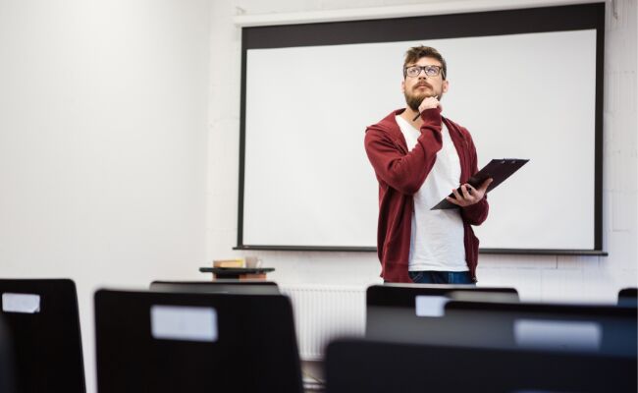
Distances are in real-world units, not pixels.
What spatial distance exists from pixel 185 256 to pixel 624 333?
4.02 metres

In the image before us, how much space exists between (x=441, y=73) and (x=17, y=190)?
6.25ft

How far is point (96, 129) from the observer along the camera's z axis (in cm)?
372

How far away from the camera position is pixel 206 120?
4953 millimetres

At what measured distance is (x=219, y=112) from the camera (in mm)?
4938

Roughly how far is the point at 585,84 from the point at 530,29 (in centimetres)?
47

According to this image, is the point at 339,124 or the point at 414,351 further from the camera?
the point at 339,124

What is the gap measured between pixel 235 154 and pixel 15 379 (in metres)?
3.49

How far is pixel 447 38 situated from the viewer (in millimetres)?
4410

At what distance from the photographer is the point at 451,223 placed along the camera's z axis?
7.49ft

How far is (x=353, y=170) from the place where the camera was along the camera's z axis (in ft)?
14.9

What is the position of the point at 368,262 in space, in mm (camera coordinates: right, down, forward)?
(320, 428, 4531)

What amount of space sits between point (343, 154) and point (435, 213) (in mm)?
2327

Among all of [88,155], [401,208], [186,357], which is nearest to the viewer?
[186,357]

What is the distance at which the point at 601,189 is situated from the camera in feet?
13.4

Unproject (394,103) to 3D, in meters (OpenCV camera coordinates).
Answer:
(0.48, -0.60, 4.51)

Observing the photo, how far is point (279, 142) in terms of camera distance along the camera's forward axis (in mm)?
4707

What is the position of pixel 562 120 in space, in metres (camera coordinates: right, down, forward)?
(1.45, -0.45, 4.17)

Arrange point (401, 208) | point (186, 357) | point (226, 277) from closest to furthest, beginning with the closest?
point (186, 357) < point (401, 208) < point (226, 277)

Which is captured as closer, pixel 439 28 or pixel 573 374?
pixel 573 374

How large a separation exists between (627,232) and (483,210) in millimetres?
2145

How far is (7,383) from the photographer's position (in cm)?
99

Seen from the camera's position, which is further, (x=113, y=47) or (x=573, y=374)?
(x=113, y=47)
